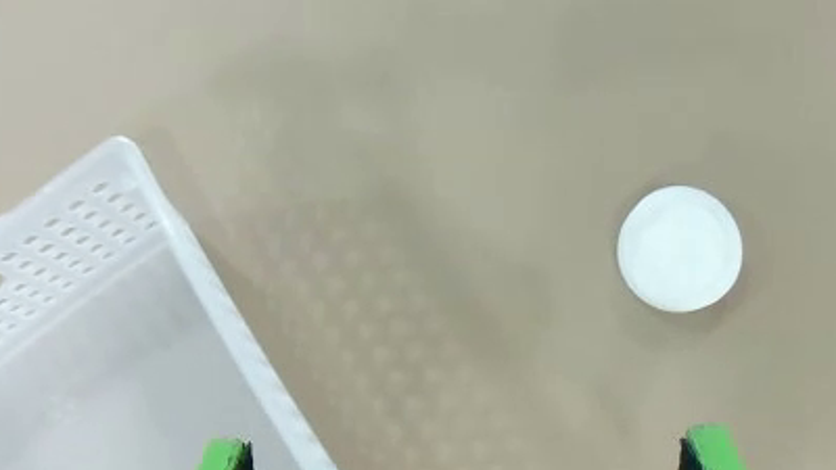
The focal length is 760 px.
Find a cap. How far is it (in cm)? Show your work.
Location: (680, 247)
Edges: (679, 186), (679, 312)
Size in the image = 312 - 186 = 126 px
True size ~ 5.4 cm
Distance = focal length * true size / size in the image = 760 * 5.4 / 126 = 32.6 cm
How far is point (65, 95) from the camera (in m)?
0.33
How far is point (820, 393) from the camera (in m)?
0.31
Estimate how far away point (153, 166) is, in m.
0.33
